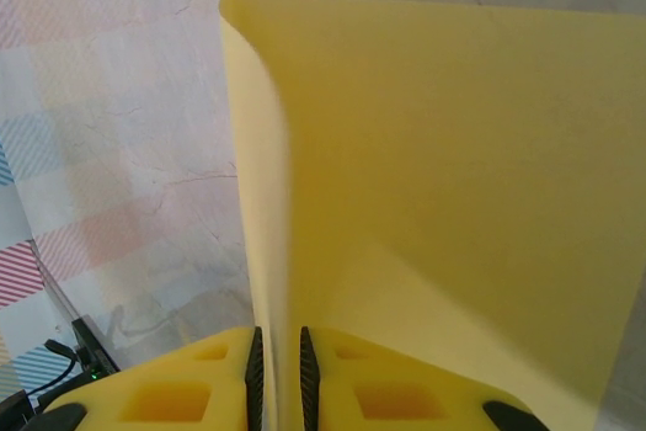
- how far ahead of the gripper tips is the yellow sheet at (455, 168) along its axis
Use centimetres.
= 1.1
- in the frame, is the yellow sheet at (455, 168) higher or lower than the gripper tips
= higher
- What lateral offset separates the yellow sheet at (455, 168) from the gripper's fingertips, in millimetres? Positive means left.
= -32
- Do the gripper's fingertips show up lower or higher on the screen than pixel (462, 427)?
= higher
